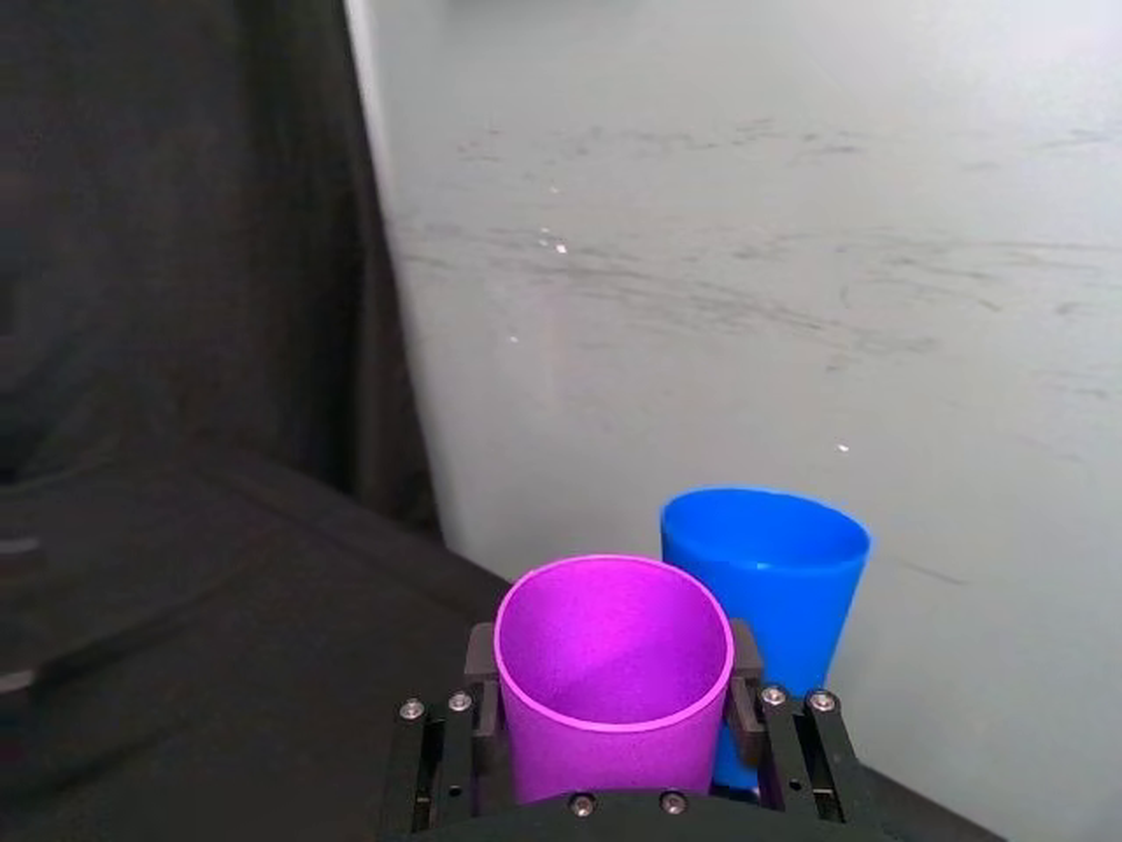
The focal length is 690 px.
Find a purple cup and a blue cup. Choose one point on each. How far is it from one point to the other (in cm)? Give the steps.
Purple cup: at (614, 644), depth ≈ 17.4 cm
Blue cup: at (793, 534), depth ≈ 24.2 cm
Difference in the image plane ≈ 7.0 cm
Depth difference = 24.2 - 17.4 = 6.8 cm
Total distance = √(difference in the image plane² + depth difference²) = √(7.0² + 6.8²) = 9.8 cm
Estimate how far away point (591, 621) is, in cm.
17.3
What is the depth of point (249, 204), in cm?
76.7
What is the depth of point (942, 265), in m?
0.484
